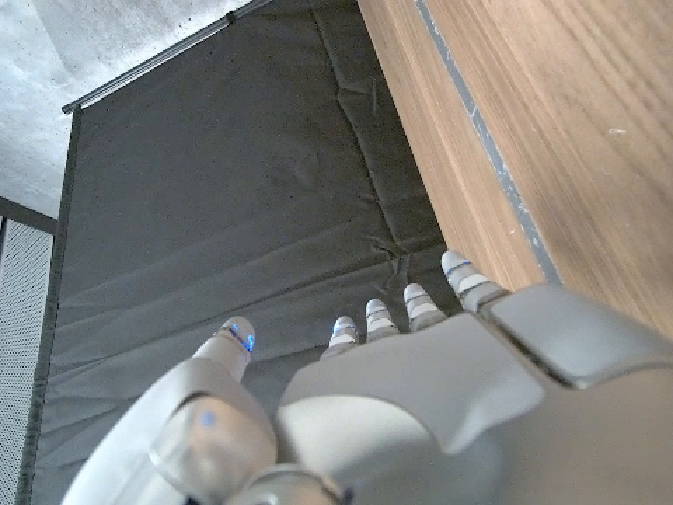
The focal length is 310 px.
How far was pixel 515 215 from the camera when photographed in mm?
245

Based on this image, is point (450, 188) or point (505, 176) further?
point (450, 188)

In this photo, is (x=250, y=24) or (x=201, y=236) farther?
(x=250, y=24)

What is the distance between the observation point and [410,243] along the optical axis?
551 millimetres

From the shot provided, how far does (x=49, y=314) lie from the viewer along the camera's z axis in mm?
679

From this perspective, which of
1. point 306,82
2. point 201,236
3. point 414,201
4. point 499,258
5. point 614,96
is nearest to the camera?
point 614,96

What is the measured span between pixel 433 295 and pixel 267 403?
1.046 feet

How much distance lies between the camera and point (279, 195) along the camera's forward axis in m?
0.652

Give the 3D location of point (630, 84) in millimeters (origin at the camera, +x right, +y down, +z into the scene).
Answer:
(113, -59, 124)

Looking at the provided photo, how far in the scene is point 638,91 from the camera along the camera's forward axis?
0.398 ft

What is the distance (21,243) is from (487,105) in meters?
1.732

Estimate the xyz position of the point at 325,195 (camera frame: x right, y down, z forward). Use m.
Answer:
(-0.022, -0.104, 0.627)

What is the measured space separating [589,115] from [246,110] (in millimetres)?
749

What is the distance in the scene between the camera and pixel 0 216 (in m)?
1.232

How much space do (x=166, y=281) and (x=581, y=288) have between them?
0.675 m

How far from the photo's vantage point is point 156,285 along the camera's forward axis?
0.643m

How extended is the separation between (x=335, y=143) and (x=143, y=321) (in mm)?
515

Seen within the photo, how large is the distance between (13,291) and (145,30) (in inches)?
40.65

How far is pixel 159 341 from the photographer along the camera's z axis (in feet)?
1.943

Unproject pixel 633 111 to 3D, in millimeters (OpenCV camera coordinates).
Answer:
(116, -51, 126)

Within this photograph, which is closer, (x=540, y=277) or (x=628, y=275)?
(x=628, y=275)

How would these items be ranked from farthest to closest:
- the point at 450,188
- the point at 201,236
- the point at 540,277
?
the point at 201,236 > the point at 450,188 > the point at 540,277

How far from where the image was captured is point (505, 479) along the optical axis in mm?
48
